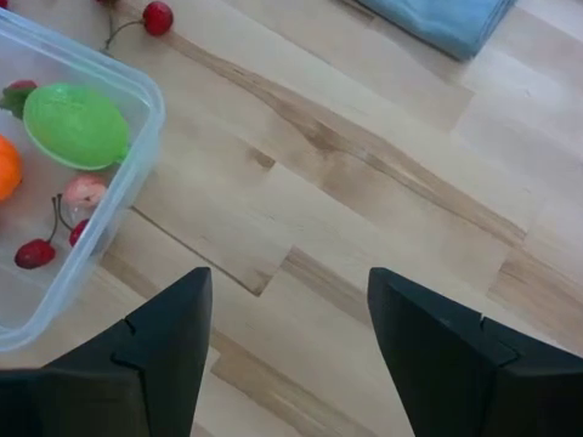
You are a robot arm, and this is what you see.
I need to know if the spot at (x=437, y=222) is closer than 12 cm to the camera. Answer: No.
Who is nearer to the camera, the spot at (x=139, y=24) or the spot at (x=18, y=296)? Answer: The spot at (x=18, y=296).
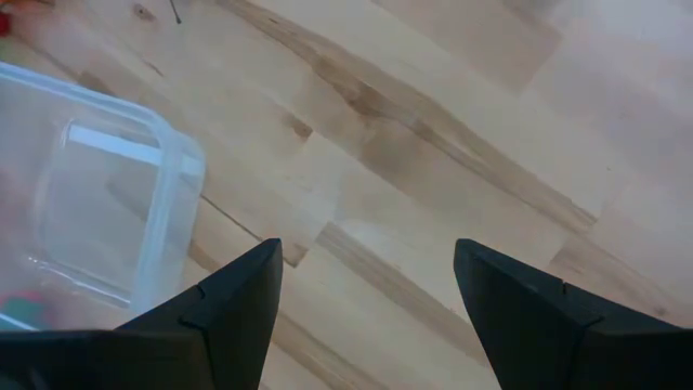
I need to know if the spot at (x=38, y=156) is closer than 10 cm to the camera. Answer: No.
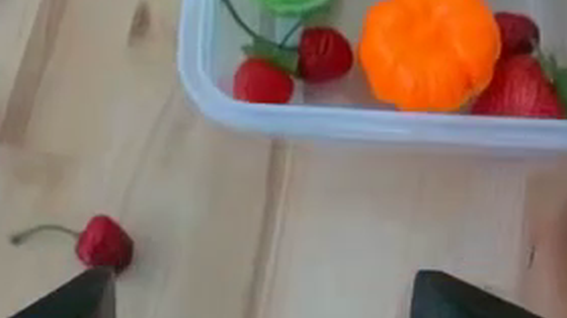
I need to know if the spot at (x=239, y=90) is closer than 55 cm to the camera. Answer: Yes.
